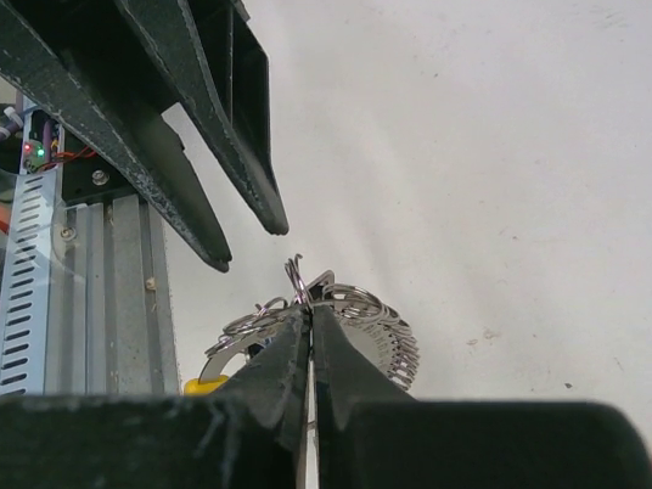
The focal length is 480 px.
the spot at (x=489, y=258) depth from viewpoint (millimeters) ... 340
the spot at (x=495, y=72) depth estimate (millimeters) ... 457
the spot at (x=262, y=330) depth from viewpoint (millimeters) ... 164
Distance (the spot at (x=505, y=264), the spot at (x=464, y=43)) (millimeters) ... 264
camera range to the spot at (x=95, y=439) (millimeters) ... 32
